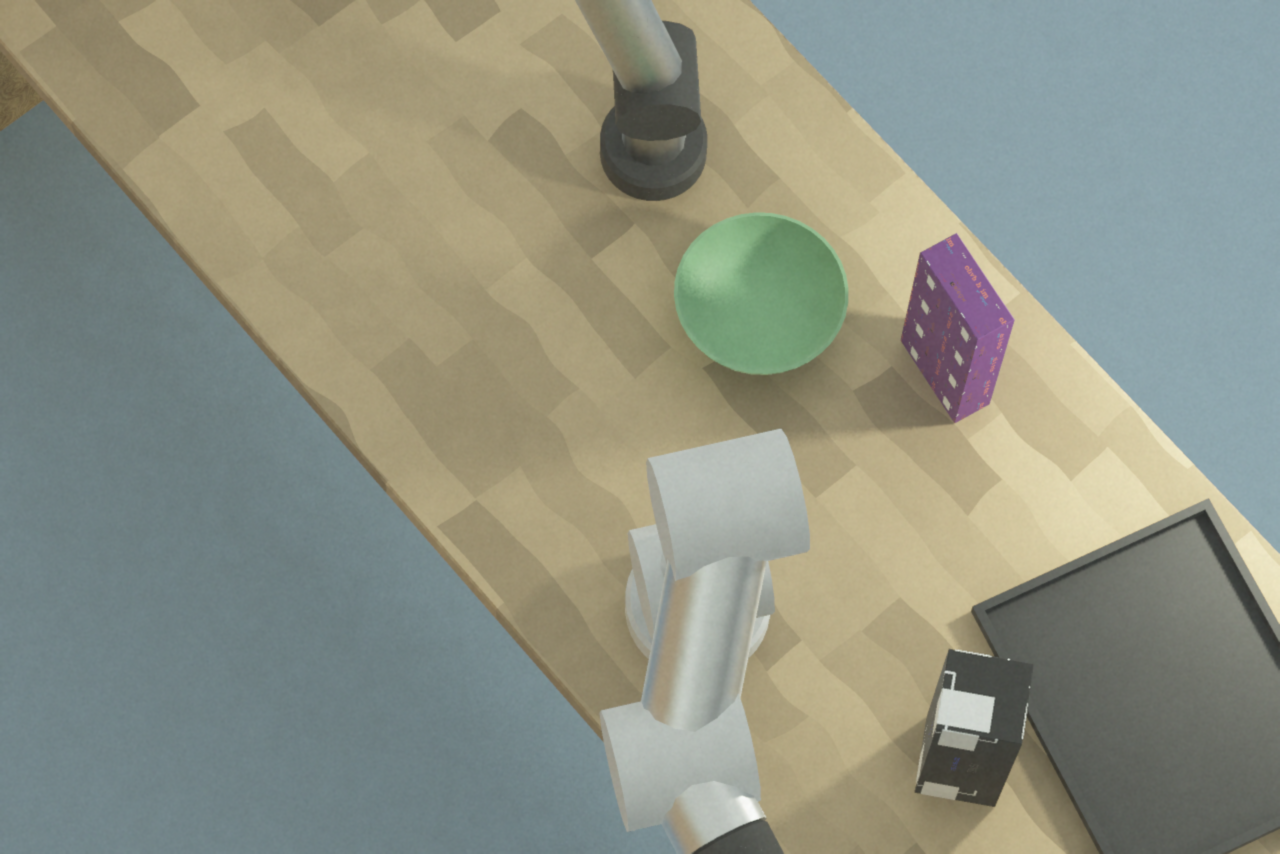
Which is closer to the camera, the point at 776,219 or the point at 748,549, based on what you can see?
the point at 748,549

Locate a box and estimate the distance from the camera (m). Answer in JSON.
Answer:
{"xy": [956, 327], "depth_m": 2.873}

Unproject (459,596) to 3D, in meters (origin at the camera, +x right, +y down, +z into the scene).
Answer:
(-0.190, 0.178, 3.734)

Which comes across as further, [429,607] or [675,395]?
[429,607]

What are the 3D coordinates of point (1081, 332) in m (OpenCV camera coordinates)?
(0.479, -0.102, 3.848)

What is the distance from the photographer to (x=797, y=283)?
305.4cm

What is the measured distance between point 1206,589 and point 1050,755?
0.20 meters

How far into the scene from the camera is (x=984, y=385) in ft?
9.72

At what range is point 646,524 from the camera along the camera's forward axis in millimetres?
2981

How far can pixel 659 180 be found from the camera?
3054 mm

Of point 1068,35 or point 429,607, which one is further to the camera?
point 1068,35

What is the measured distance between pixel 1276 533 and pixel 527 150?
1.08 meters

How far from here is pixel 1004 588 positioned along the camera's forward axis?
2966 mm

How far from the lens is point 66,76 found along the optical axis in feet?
10.23

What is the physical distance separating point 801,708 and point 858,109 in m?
1.17

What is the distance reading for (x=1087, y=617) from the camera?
2.96m

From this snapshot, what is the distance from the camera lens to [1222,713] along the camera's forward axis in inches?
115.25
